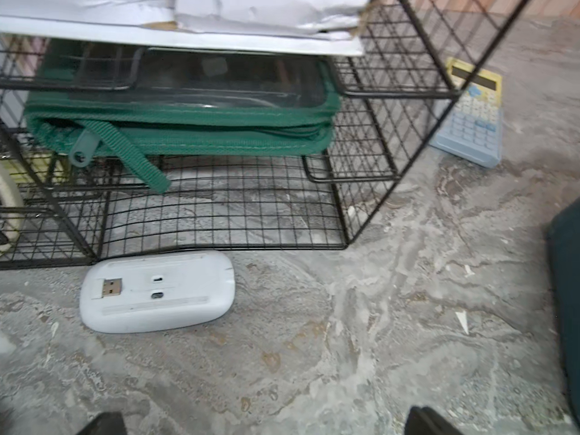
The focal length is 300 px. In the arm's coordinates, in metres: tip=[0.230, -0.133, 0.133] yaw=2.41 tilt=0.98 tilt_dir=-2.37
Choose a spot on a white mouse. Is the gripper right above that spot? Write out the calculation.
White mouse: at (158, 291)
Spot straight below the gripper: (246, 422)
Error right in the picture ≈ -0.065 m
Error up in the picture ≈ 0.076 m
Picture right, in the arm's axes = (cos(yaw), sin(yaw)) = (cos(2.41), sin(2.41)) = (-0.744, 0.668)
Picture up, in the arm's axes = (-sin(yaw), cos(yaw)) = (-0.668, -0.744)
Move = error right · picture right + error up · picture up = -0.065 · (-0.744, 0.668) + 0.076 · (-0.668, -0.744) = (-0.002, -0.100) m
Target = tip + move = (0.230, -0.133) + (-0.002, -0.100) = (0.228, -0.233) m
Length of the move = √((-0.002)² + (-0.100)²) = 0.100 m
Lined up (within 0.02 m)? 0.100 ≥ 0.02, so no
